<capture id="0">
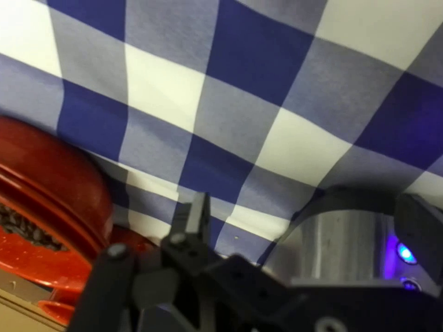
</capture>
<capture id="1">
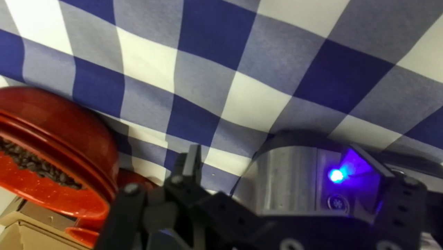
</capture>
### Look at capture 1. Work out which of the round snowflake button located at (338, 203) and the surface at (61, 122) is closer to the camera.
the round snowflake button located at (338, 203)

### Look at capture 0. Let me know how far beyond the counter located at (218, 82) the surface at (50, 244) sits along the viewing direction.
approx. 12.4 centimetres

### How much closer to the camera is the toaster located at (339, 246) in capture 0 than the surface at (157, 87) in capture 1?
2.9 centimetres

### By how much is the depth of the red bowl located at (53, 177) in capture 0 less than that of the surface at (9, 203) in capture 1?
45.7 centimetres

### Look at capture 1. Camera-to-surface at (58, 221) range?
approx. 63.6 centimetres

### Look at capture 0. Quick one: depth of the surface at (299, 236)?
approx. 18.7 centimetres

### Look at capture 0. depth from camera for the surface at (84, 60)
approx. 17.8 centimetres

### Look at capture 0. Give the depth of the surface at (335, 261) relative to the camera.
approx. 15.8 centimetres

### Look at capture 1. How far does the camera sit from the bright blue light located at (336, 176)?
approx. 15.4 centimetres

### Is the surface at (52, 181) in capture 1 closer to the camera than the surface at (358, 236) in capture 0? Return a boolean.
false

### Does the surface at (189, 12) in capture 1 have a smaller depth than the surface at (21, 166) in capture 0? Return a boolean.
true

